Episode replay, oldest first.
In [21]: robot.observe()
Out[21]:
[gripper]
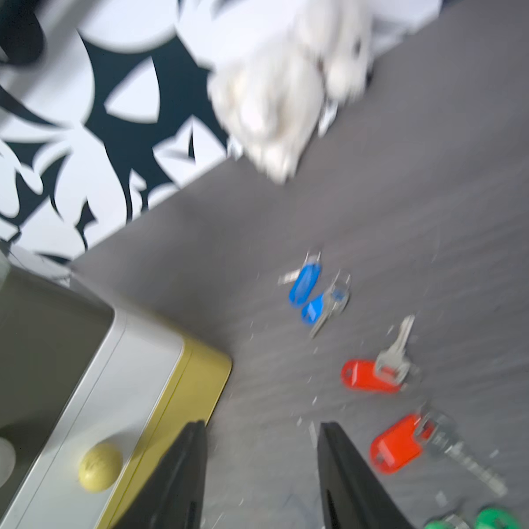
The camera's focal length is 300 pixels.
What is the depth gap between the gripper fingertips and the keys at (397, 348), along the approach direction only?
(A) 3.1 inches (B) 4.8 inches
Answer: (B) 4.8 inches
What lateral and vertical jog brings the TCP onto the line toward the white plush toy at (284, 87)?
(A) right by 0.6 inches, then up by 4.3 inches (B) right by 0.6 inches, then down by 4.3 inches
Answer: (A) right by 0.6 inches, then up by 4.3 inches
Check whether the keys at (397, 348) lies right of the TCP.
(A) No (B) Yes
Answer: (B) Yes
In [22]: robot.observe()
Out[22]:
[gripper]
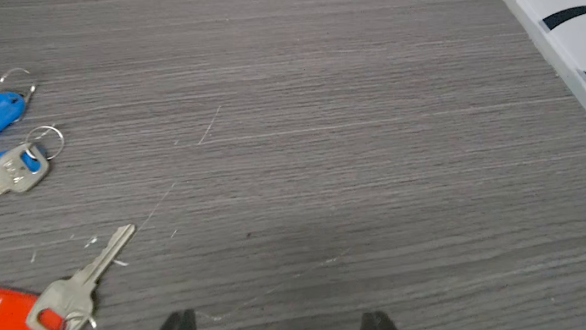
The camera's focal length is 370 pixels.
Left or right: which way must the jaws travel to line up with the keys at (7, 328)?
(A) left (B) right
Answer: (A) left
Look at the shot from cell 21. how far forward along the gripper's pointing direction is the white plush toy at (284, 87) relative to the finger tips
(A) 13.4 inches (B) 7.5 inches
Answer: (A) 13.4 inches
